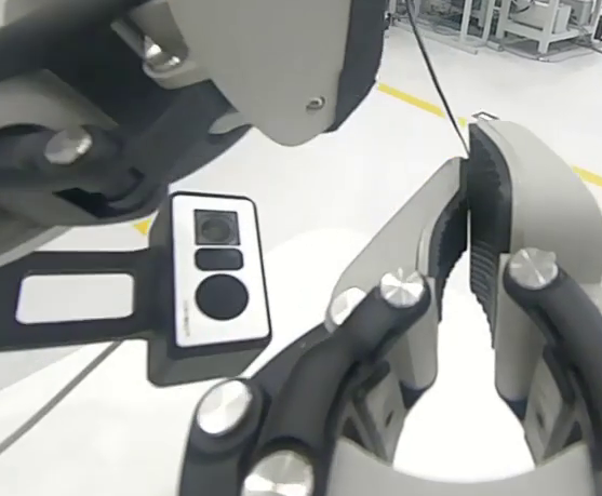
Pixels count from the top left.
Input: Tell me how far into the scene the spot at (444, 493) sits, measured from the camera.
(A) 0.105 m
(B) 0.063 m
(C) 0.038 m
Output: B
Input: Say how far the spot at (584, 360) is from the spot at (444, 493).
(A) 0.028 m
(B) 0.017 m
Output: A
Input: Q: distance between the spot at (233, 205) and the spot at (263, 175)?
(A) 3.454 m
(B) 0.477 m
(C) 1.785 m
(D) 0.923 m
Output: C
Input: Give the 3D distance separating the spot at (340, 156) and the spot at (485, 89).
(A) 0.634 m
(B) 1.293 m
(C) 5.382 m
(D) 2.638 m
Output: B
Input: What's farther from the viewpoint: the spot at (240, 227) or the spot at (584, 360)?
(A) the spot at (240, 227)
(B) the spot at (584, 360)
Output: A
Input: Range to the spot at (233, 205)?
(A) 0.058 m
(B) 0.218 m
(C) 0.113 m
(D) 0.421 m
Output: B
